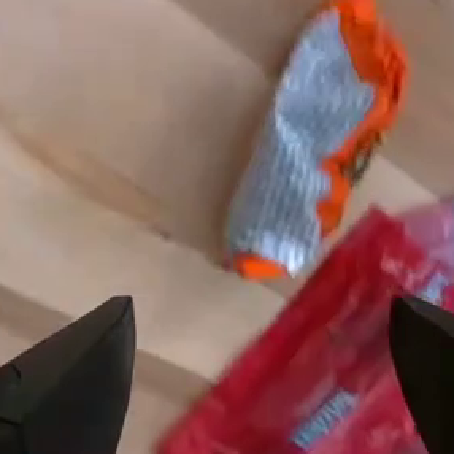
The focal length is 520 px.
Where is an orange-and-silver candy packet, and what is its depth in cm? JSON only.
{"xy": [315, 130], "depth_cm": 12.9}
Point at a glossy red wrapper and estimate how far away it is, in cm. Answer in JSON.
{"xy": [346, 384], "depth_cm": 16.6}
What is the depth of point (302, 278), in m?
0.161
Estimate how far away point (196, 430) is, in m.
0.168
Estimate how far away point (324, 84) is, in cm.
12.8
